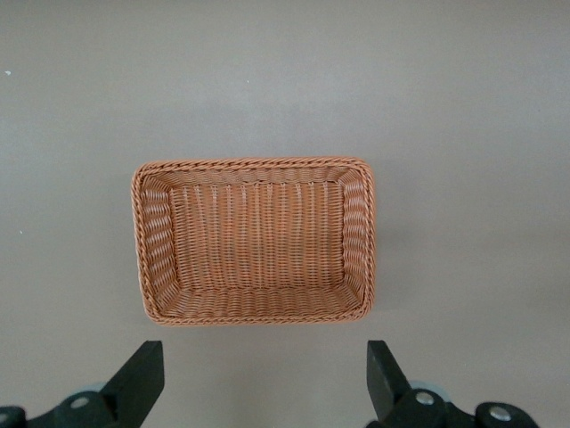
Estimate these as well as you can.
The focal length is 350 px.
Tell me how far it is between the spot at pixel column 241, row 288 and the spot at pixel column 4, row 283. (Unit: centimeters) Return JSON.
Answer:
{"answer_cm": 38.3}
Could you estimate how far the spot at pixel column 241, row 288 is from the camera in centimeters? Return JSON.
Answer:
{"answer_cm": 56.3}
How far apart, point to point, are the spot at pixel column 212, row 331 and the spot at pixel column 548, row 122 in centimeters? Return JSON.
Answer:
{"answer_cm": 62.6}
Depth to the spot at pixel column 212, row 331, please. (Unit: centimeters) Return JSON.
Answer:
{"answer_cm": 56.9}
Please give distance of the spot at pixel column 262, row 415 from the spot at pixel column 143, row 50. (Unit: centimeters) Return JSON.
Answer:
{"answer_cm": 61.6}
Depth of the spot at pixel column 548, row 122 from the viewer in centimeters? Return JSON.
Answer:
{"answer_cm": 52.9}
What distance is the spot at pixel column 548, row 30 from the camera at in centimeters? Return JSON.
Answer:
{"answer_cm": 50.9}
